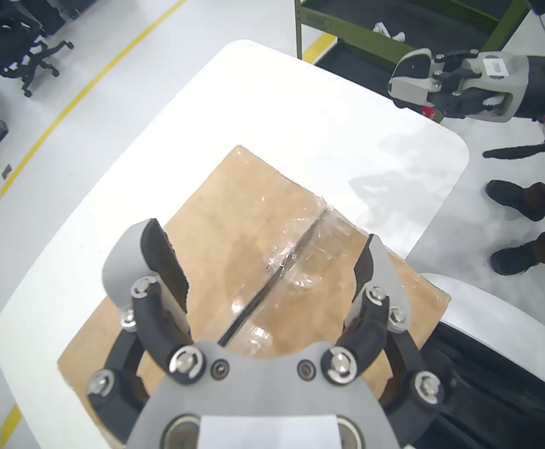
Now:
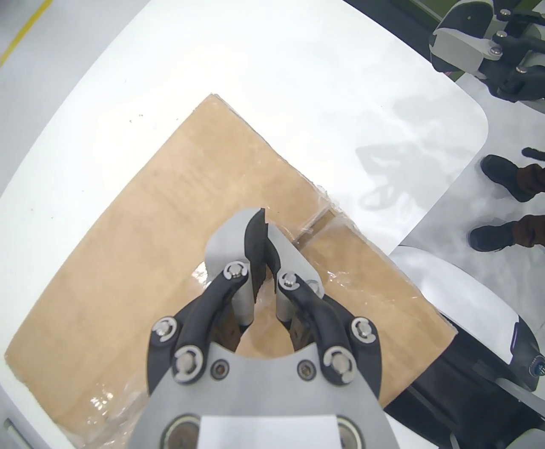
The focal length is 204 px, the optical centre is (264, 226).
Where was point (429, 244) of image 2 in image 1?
[451, 272]
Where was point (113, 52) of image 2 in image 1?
[158, 124]
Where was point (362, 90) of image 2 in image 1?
[350, 135]
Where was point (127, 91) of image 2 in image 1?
[168, 151]
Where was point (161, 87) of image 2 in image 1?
[194, 147]
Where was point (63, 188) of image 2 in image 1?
[112, 226]
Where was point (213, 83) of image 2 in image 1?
[234, 141]
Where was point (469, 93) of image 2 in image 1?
[461, 128]
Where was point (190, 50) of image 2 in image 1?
[216, 120]
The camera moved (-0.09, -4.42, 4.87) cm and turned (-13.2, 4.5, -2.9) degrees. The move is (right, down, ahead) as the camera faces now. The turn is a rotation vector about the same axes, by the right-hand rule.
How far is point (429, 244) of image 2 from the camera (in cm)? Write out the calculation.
Match in image 1: (451, 272)
Lens distortion: too large to triangulate
Depth ≈ 86.0 cm
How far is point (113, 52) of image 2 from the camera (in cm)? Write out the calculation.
Match in image 1: (158, 124)
Lens distortion: too large to triangulate
Depth ≈ 33.5 cm
